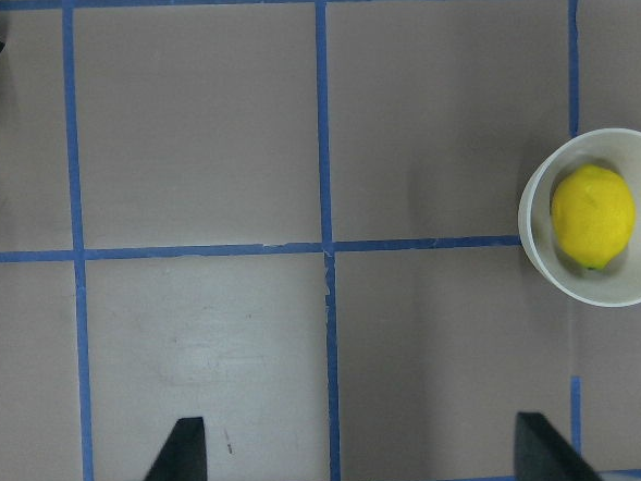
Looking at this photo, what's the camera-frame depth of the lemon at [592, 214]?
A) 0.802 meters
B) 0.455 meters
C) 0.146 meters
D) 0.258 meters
B
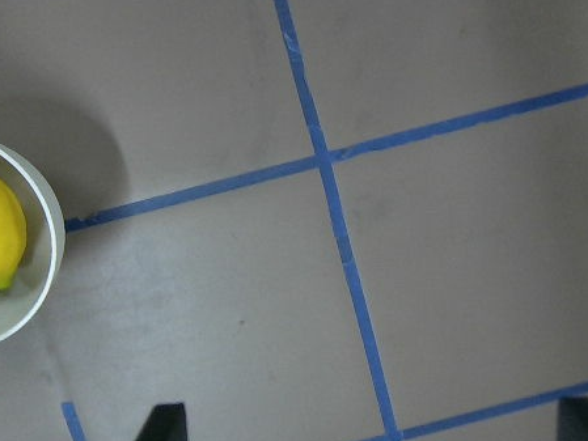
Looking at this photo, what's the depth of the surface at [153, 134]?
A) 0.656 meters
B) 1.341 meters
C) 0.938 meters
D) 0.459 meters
D
